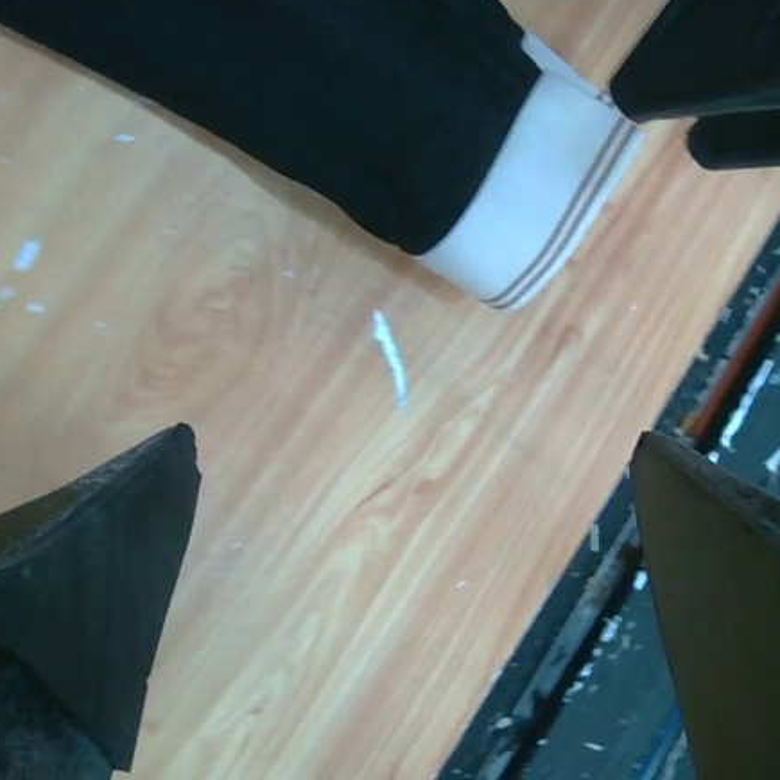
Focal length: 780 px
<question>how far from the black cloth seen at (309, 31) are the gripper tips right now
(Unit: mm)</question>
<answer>113 mm, roughly.</answer>
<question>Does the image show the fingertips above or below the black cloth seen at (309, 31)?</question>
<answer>The fingertips appear below the black cloth seen at (309, 31) in the image.</answer>
